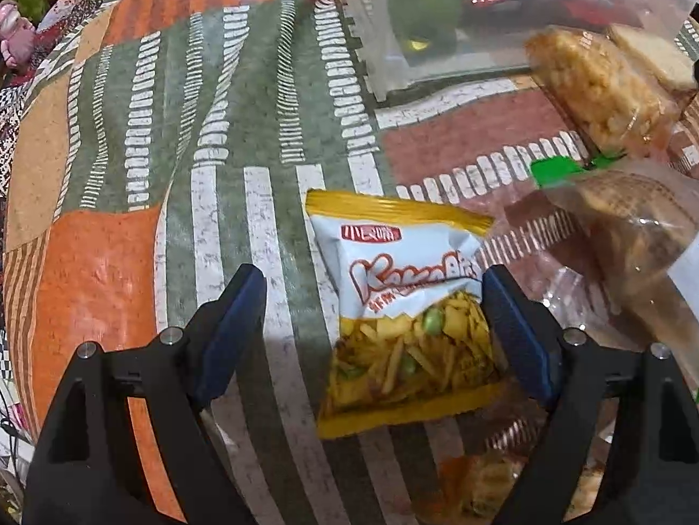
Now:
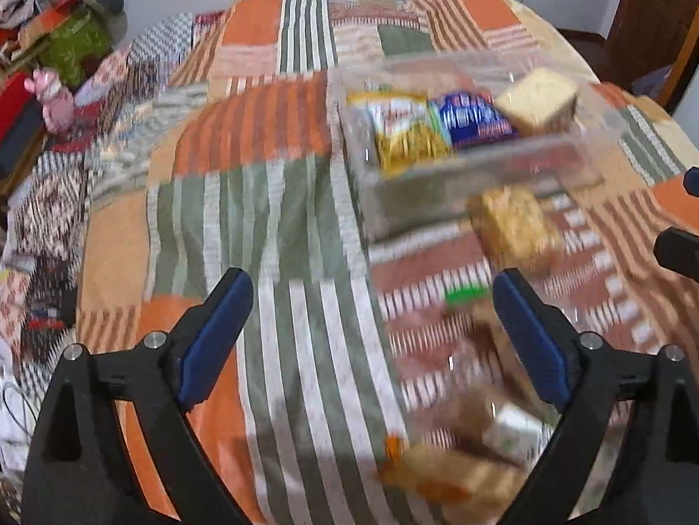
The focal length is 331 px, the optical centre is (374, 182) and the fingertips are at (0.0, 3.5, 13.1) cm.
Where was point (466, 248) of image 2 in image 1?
[534, 109]
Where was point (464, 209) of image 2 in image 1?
[521, 62]
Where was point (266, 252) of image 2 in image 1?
[211, 114]
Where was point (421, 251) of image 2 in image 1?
[463, 111]
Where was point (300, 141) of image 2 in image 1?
out of view
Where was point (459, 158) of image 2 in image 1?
out of view
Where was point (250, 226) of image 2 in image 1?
[194, 87]
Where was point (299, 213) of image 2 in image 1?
[266, 59]
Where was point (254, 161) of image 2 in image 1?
[208, 8]
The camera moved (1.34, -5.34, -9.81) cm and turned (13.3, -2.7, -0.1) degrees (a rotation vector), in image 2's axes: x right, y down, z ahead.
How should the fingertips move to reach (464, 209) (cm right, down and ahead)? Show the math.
In image 1: (521, 62)
Lens distortion: too large to triangulate
Depth ≈ 26.8 cm
Right of the camera ≈ 7.5 cm
Down from the camera ≈ 2.2 cm
From the fingertips = (right, down, depth) − fingertips = (7.5, 2.2, 26.8) − (0.0, 3.5, 13.1) = (7.5, -1.3, 13.7) cm
Between the fingers? no
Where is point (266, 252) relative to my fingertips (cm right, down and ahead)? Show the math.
In image 1: (211, 114)
Lens distortion: too large to triangulate
Depth ≈ 24.7 cm
Right of the camera ≈ -8.5 cm
Down from the camera ≈ 5.5 cm
From the fingertips = (right, down, depth) − fingertips = (-8.5, 5.5, 24.7) − (0.0, 3.5, 13.1) = (-8.5, 2.0, 11.6) cm
Between the fingers? no
